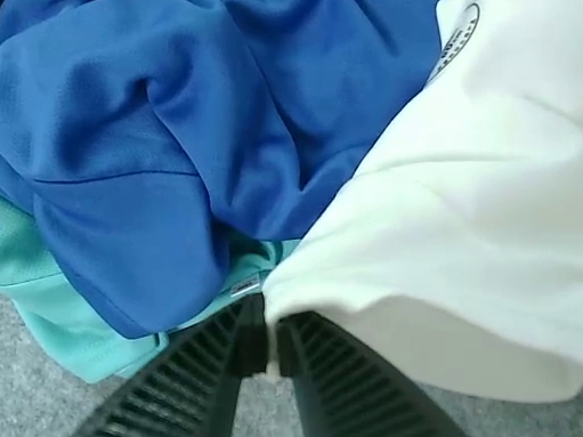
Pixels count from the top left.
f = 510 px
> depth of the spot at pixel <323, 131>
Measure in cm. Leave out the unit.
22
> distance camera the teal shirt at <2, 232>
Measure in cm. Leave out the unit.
21
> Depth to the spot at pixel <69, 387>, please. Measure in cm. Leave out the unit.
26
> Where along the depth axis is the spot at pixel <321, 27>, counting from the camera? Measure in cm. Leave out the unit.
22
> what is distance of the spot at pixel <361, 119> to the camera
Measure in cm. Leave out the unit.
21
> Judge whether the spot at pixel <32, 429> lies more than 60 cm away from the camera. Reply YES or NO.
NO
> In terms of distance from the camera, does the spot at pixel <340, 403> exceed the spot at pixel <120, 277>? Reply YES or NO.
NO
